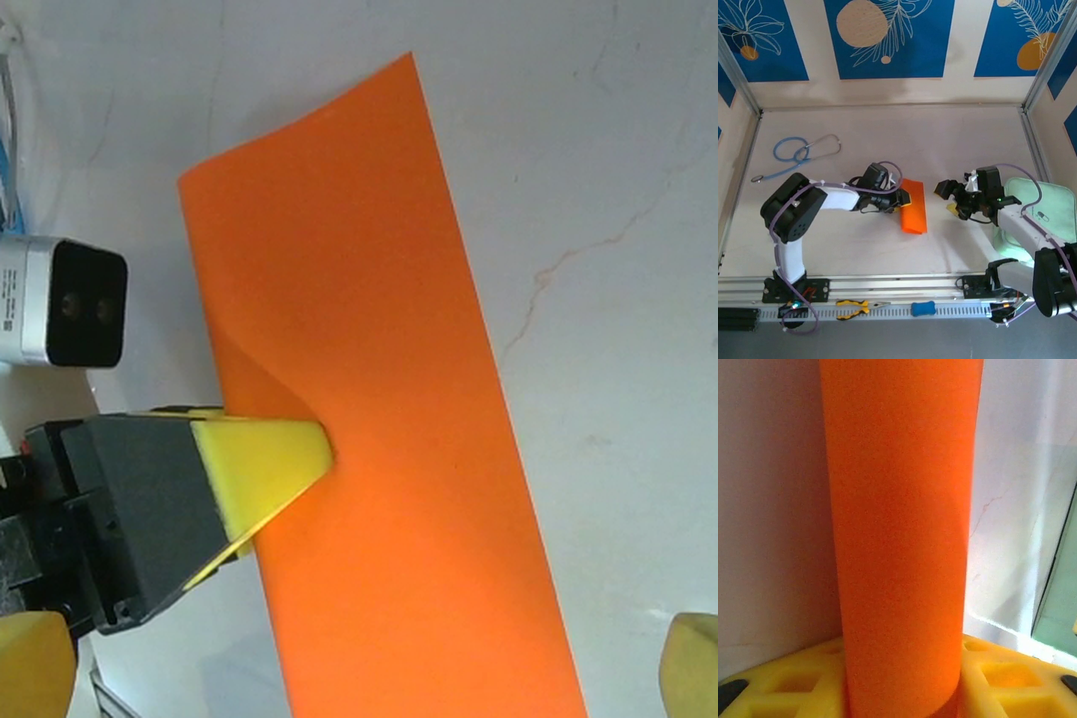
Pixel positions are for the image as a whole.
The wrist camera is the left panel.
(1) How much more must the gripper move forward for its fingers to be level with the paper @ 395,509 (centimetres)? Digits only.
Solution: 10.7
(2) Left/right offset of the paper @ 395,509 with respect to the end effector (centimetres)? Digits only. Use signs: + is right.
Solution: +1.0
